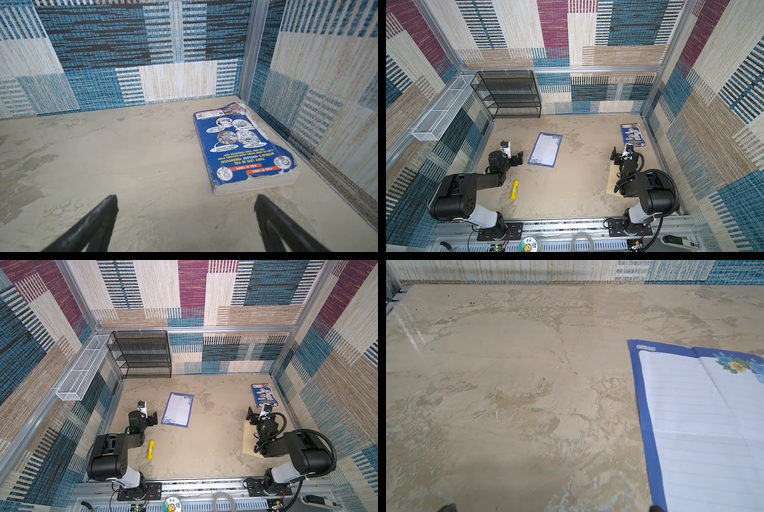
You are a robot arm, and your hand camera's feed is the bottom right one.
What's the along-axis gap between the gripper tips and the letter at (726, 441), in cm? 7.8 cm.
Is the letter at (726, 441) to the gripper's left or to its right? Right.
